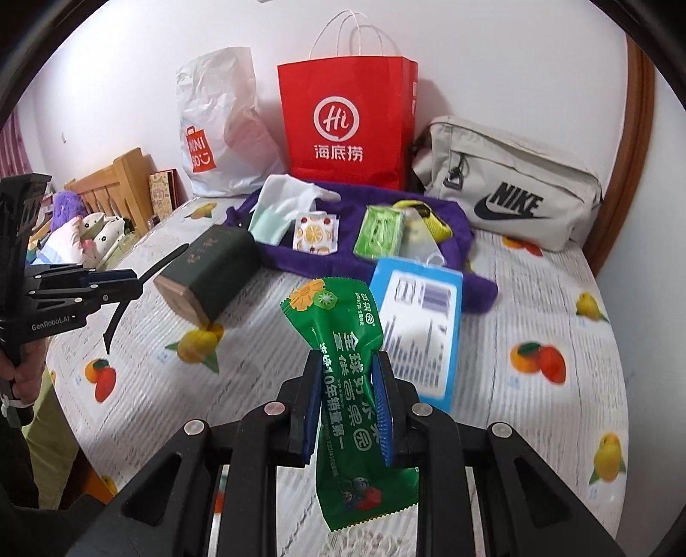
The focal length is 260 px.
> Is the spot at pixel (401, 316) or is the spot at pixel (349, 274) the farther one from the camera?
spot at pixel (349, 274)
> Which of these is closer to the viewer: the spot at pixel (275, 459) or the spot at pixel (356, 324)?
spot at pixel (275, 459)
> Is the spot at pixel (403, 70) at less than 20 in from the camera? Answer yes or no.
Yes.
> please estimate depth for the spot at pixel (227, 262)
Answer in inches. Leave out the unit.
11.1
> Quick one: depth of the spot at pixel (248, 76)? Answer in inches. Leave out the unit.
13.5
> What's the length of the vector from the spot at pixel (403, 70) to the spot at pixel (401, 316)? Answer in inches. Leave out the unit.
14.7
